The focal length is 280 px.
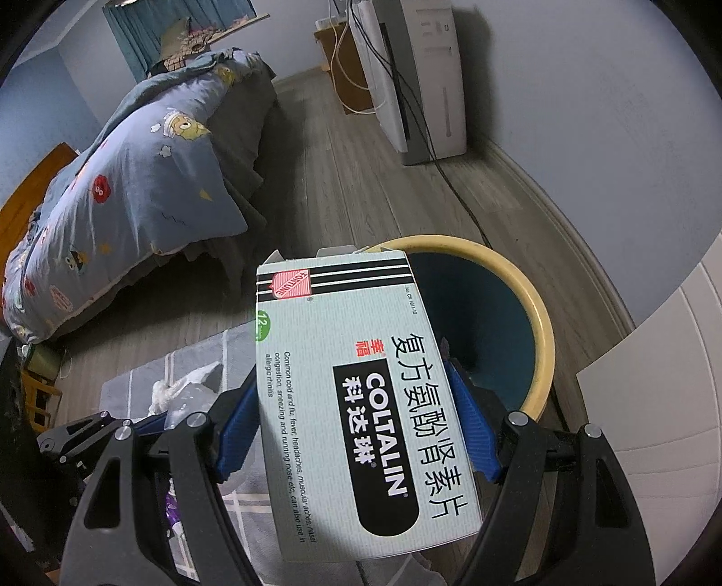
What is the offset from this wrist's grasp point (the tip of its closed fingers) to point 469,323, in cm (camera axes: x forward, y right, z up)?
(26.5, 16.8, -0.6)

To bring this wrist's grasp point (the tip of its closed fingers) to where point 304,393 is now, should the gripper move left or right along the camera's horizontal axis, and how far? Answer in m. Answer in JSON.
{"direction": "left", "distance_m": 0.020}

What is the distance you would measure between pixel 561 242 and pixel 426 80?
564 millimetres

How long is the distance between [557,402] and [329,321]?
0.506m

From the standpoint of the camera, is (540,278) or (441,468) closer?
(441,468)

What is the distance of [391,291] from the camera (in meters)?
0.114

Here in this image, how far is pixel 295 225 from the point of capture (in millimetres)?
808

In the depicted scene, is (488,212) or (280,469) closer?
(280,469)

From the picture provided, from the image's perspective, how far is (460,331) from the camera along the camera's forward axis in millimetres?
422

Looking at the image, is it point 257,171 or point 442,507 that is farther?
point 257,171

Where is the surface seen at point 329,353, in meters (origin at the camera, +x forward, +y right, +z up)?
(0.099, -0.010, -0.021)

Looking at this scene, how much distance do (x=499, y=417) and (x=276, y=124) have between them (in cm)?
180.4

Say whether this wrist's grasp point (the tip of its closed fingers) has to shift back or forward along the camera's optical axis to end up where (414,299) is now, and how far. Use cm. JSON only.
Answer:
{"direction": "back", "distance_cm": 1.8}

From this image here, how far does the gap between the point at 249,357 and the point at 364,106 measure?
4.480ft

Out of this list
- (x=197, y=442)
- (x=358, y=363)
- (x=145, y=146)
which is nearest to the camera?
(x=197, y=442)

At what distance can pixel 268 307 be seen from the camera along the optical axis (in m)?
0.111

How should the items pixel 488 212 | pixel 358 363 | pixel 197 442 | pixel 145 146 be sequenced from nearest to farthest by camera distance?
pixel 197 442, pixel 358 363, pixel 145 146, pixel 488 212

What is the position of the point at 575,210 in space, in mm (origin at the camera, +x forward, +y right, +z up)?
(451, 479, 187)

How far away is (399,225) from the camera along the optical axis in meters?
0.705

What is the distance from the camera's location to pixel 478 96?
63.7cm

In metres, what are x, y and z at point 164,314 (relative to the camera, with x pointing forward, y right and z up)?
(0.771, -0.652, -0.064)

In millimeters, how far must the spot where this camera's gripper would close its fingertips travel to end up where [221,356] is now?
287

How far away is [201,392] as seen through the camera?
0.494ft

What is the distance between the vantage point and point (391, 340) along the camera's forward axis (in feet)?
0.332

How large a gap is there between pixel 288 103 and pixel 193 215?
5.511ft

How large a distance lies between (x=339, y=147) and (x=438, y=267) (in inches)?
36.01

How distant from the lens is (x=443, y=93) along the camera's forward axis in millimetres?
626
